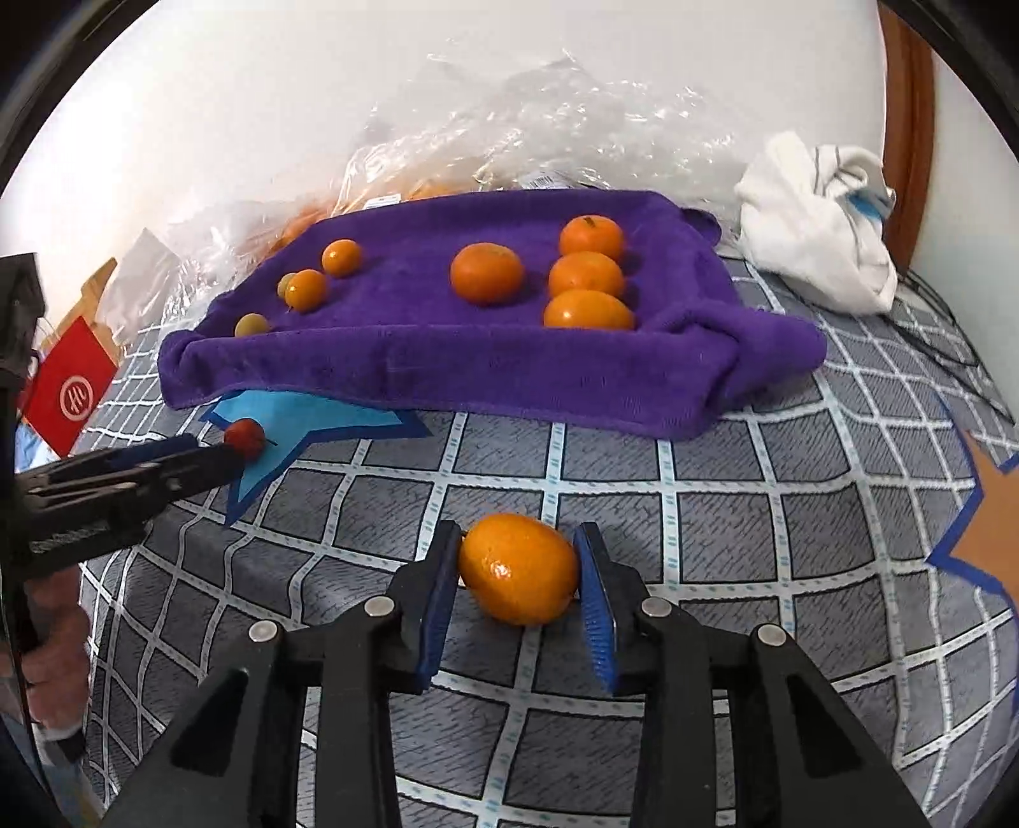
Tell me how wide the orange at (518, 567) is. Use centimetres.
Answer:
3.5 cm
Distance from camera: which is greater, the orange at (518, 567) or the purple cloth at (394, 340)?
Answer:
The purple cloth
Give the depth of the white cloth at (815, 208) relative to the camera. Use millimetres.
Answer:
164 mm
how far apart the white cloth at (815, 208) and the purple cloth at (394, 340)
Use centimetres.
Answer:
26.6 cm
